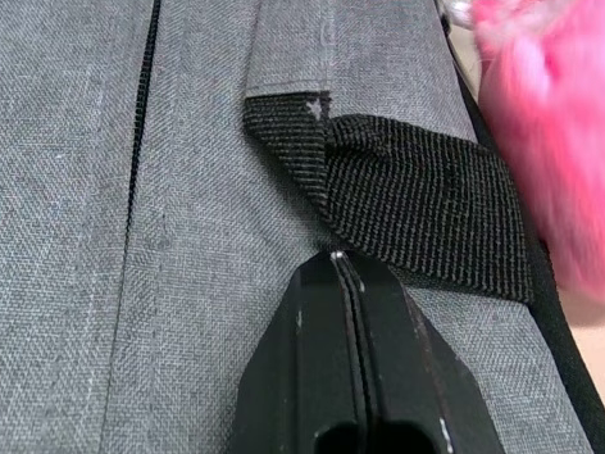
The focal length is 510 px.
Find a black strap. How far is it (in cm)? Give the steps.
Pixel: (417, 200)
Edges: (266, 150), (526, 240)
Apparent size = √((526 − 266)² + (240 − 150)²) = 275 px
Actual size ≈ 5.7 cm
Distance = focal length × actual size / apparent size = 510 × 5.7 / 275 = 10.6 cm
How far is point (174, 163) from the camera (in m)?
0.101
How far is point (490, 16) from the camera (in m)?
0.158
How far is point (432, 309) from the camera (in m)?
0.099
